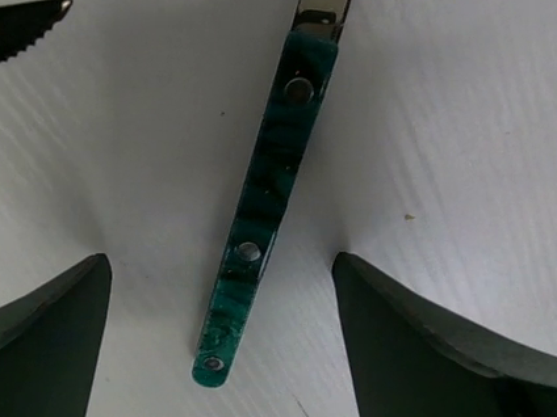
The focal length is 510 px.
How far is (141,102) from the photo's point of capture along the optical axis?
130 millimetres

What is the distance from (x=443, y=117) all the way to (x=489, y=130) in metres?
0.01

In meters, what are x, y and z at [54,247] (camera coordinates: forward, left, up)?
(0.150, 0.068, -0.012)

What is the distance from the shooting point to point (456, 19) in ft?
0.40

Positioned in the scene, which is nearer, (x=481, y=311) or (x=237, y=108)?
(x=237, y=108)

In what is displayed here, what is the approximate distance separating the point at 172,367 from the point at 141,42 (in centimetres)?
10.8

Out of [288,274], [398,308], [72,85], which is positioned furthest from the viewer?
[288,274]

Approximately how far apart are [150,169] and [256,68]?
40 mm

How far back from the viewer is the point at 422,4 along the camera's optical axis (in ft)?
0.40

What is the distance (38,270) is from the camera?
0.505 feet

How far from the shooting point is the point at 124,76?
127 millimetres

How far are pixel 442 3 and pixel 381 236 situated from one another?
0.06 m

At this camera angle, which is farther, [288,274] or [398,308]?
[288,274]

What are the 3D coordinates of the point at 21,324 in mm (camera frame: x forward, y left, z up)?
(89, 47, -21)

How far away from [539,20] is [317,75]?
52mm

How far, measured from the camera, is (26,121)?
132 mm

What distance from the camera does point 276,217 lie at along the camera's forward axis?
135mm

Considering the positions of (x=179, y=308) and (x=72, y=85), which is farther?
(x=179, y=308)

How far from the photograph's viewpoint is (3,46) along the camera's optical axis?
122 millimetres

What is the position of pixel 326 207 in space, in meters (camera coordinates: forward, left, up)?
(0.144, -0.013, 0.000)

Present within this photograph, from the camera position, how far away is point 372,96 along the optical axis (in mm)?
130

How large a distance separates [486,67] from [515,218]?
44 millimetres

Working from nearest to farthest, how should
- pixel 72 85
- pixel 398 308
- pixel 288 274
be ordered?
pixel 398 308 → pixel 72 85 → pixel 288 274
